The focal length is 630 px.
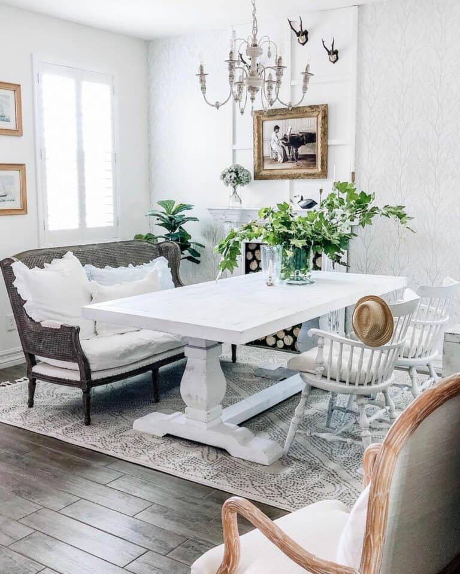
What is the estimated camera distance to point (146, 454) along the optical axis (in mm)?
3320

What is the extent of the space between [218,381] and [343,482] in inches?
32.8

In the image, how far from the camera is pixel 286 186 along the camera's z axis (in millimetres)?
5449

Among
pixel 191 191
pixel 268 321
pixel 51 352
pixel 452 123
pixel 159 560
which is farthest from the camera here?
pixel 191 191

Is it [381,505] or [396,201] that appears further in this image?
[396,201]

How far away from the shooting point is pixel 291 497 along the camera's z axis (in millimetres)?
2846

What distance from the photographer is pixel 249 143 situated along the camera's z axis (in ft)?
18.5

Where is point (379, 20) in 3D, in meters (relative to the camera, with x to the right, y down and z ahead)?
(1.14, -2.04, 4.81)

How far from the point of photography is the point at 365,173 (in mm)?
5027

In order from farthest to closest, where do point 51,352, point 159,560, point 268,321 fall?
point 51,352
point 268,321
point 159,560

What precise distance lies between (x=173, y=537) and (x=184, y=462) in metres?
0.71

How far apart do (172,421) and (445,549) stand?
2.30 m

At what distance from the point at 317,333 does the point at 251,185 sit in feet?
9.34

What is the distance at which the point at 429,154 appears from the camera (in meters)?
4.72

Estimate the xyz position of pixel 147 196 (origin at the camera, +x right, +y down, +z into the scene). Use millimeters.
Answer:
(-834, -916, 6371)

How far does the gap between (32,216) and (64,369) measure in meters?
1.82

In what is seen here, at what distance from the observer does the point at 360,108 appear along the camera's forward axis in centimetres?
499

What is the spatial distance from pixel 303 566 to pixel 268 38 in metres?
4.63

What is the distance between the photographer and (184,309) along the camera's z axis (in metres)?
3.25

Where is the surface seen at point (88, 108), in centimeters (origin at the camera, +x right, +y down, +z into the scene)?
(-126, -159, 558)

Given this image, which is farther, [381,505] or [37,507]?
[37,507]

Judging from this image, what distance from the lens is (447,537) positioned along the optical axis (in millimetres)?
1360

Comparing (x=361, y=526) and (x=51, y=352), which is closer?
(x=361, y=526)
